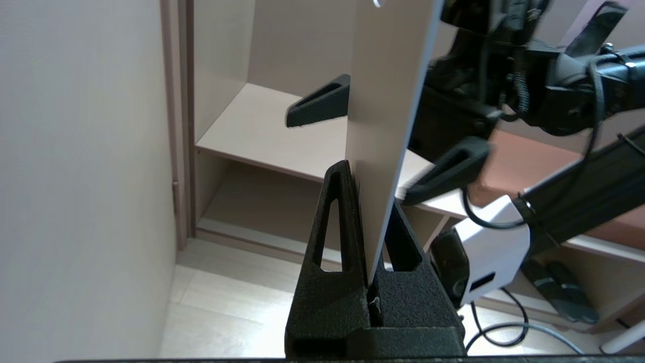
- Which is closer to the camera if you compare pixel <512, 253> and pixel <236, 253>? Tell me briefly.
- Pixel <512, 253>, I think.
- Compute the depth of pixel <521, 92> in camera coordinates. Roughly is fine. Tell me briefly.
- Estimated at 262 mm.
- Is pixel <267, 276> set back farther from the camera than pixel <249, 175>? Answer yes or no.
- No.
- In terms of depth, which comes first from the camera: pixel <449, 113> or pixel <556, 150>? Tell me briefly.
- Pixel <449, 113>.
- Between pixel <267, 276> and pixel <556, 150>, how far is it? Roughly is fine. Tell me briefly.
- roughly 1218 mm
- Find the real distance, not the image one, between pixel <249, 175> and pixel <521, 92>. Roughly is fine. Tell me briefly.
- Straight line: 1138 mm.
